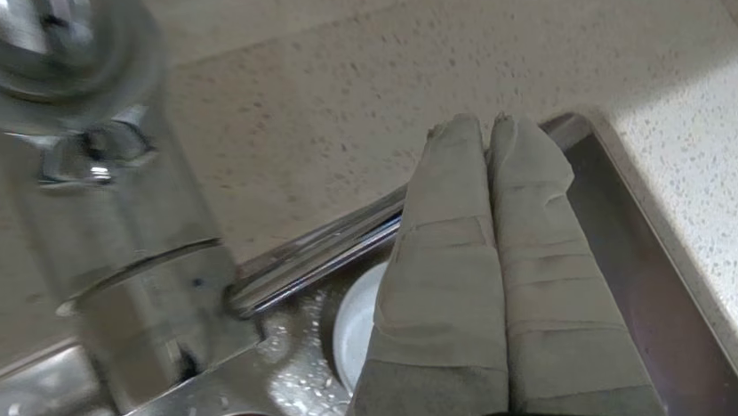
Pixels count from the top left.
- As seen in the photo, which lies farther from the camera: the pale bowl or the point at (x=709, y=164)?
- the pale bowl
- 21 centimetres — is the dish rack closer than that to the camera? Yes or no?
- no dish rack in this image
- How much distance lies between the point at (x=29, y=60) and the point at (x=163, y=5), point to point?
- 10.9 centimetres
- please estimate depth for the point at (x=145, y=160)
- 16.0 centimetres
